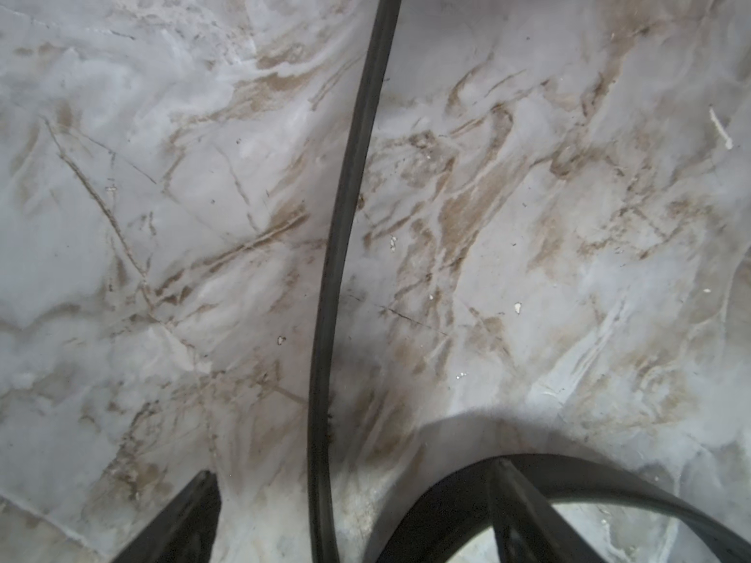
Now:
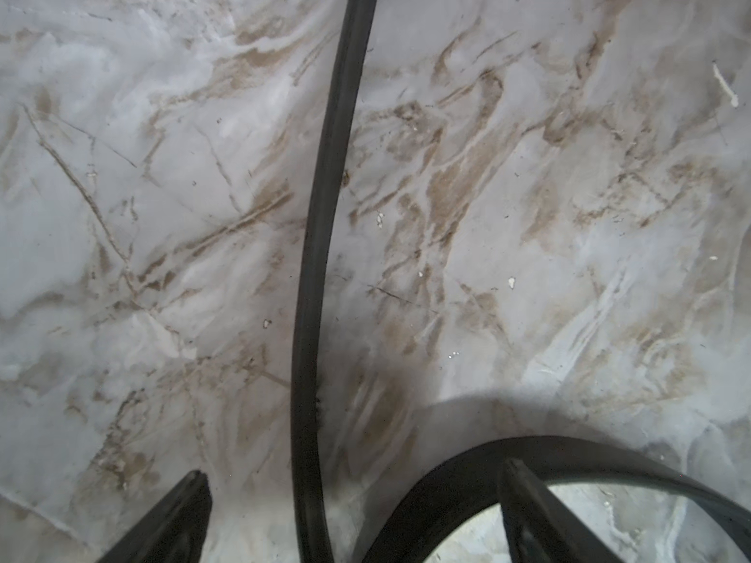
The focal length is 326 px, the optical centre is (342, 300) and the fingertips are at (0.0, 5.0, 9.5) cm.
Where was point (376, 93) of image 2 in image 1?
[392, 121]
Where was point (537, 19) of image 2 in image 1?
[547, 58]
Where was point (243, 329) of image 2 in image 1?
[258, 345]
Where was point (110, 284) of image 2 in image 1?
[127, 296]
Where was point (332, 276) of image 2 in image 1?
[345, 296]
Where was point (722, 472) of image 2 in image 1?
[712, 493]
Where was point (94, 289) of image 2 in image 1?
[111, 302]
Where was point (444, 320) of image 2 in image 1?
[453, 342]
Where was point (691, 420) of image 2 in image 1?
[684, 444]
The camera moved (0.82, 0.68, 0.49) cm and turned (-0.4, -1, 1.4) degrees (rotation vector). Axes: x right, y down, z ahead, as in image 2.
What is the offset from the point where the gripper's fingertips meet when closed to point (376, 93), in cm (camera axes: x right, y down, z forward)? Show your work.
Match in image 1: (392, 121)
Lens distortion: small
Without the rotation = (392, 121) rotated by (0.4, 1, -1.4) degrees = (394, 116)
Disparity in y = 116 - 93 = 23 px
Pixels from centre = 116 - 300 = -184 px
Depth = (focal length * move down - pixels from centre * move ahead) / disparity = (326 * 0.68 - (-184) * 0.49) / 23 = (221.68 - (-90.16)) / 23 = 311.84 / 23 = 13.6 cm
Right of the camera ≈ 1.4 cm
Down from the camera ≈ -8.1 cm
Offset = (right, down, depth) - fingertips = (1.4, -8.1, 13.6) - (0.0, 5.0, 9.5) = (1.4, -13.1, 4.1) cm
If I closed now, would that point be between the fingertips? no
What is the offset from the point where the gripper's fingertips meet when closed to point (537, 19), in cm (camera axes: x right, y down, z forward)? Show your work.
Match in image 1: (547, 58)
Lens distortion: small, but non-square pixels can throw off triangulation
Depth by eye ≈ 13.6 cm
Right of the camera ≈ 8.2 cm
Down from the camera ≈ -11.0 cm
Offset = (right, down, depth) - fingertips = (8.2, -11.0, 13.6) - (0.0, 5.0, 9.5) = (8.2, -16.0, 4.1) cm
If I closed now, would that point be between the fingertips? no
